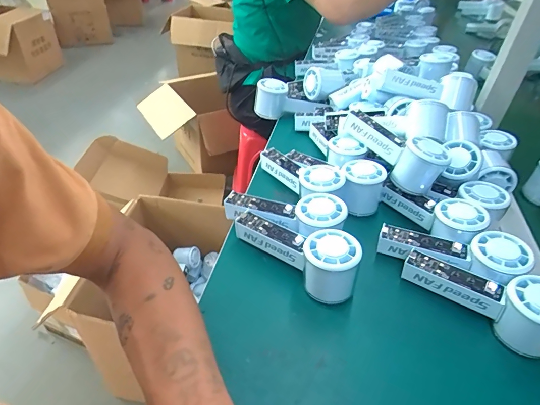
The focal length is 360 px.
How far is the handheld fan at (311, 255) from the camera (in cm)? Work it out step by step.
Opposite edges: (234, 229), (362, 255)
True span ~ 14.5 cm
Span in pixels = sqrt((362 - 234)**2 + (255 - 229)**2) = 131 px
Depth = focal length * true span / span in pixels = 360 * 14.5 / 131 = 39.8 cm
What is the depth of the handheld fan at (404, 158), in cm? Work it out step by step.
Opposite edges: (343, 124), (448, 166)
True span ~ 15.3 cm
Span in pixels = sqrt((448 - 343)**2 + (166 - 124)**2) = 113 px
Depth = focal length * true span / span in pixels = 360 * 15.3 / 113 = 48.7 cm
